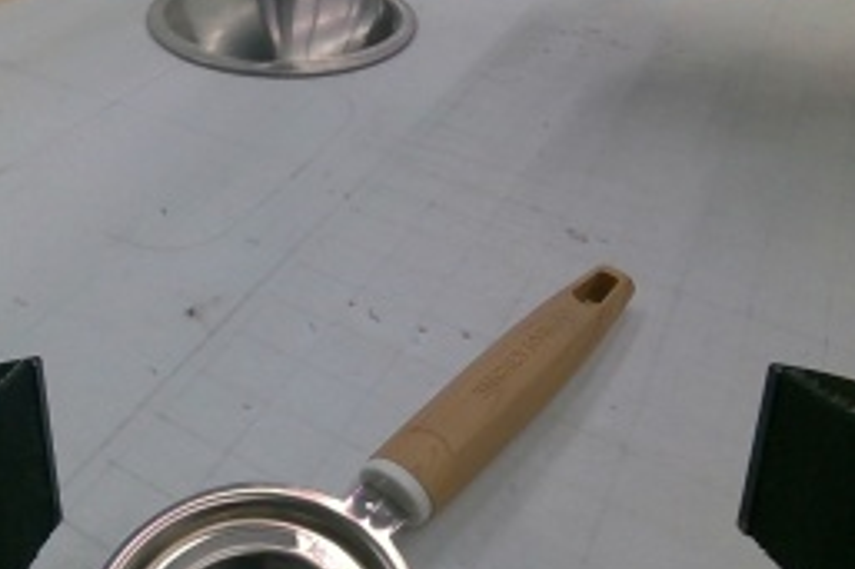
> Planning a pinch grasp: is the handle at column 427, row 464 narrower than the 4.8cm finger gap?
Yes.
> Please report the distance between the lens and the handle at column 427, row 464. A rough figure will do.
The depth is 17cm.
